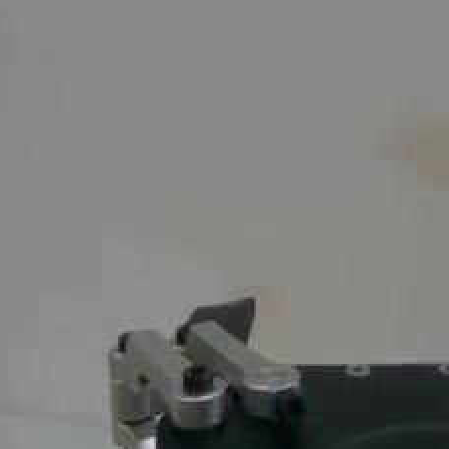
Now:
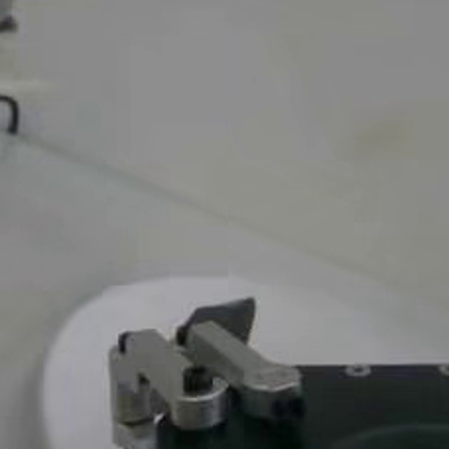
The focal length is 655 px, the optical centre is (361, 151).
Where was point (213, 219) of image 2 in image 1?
[82, 429]
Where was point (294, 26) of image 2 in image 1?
[131, 202]
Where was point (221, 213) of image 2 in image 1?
[93, 418]
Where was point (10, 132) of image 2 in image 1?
out of view
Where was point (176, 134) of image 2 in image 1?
[28, 343]
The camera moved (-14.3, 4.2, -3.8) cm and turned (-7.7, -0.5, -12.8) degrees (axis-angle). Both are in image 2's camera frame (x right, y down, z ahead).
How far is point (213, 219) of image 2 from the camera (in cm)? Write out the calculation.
Same point in image 1: (82, 429)
Lens distortion: small
Without the rotation = (82, 429) rotated by (7.7, 0.5, 12.8) degrees = (57, 266)
Shift in x = 57 - 213 = -156 px
Pixels from centre = 57 - 361 = -304 px
Depth = (focal length * move right - pixels from centre * move ahead) / shift = (655 * (-14.3) - (-304) * (-3.8)) / (-156) = (-9366.5 - 1155.2) / (-156) = -10521.7 / (-156) = 67.4 cm
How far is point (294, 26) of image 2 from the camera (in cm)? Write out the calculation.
Same point in image 1: (131, 202)
Lens distortion: small
Without the rotation = (131, 202) rotated by (7.7, 0.5, 12.8) degrees = (141, 63)
Shift in x = 141 - 294 = -153 px
Pixels from centre = 141 - 361 = -220 px
Depth = (focal length * move right - pixels from centre * move ahead) / shift = (655 * (-14.3) - (-220) * (-3.8)) / (-153) = (-9366.5 - 836) / (-153) = -10202.5 / (-153) = 66.7 cm
